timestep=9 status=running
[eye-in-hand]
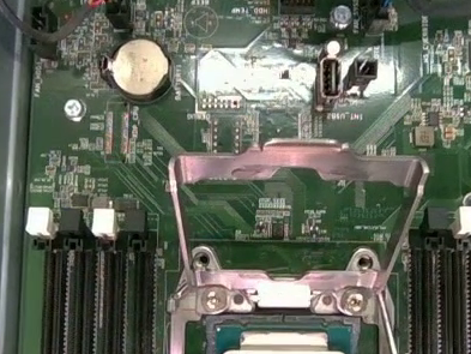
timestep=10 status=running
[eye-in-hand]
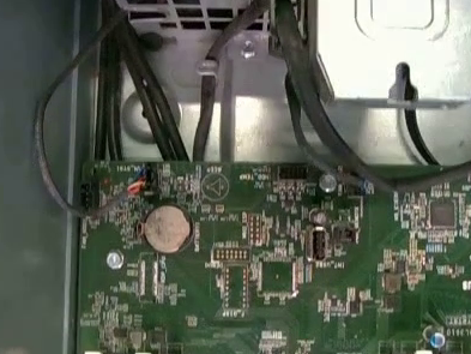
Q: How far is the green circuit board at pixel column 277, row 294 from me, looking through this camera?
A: Around 8.2 inches.
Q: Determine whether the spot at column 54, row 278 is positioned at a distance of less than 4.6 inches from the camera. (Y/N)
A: N
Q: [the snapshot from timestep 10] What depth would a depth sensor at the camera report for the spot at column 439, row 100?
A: Roughly 5.2 inches from the viewpoint.
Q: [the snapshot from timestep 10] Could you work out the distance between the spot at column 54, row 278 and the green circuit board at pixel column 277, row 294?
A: About 3.7 inches apart.
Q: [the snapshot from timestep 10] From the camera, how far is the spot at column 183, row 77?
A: Its depth is about 9.3 inches.
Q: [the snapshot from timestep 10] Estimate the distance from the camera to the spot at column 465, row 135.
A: Roughly 8.9 inches.
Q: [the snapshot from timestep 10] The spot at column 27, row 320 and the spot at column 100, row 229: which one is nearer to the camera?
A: the spot at column 27, row 320
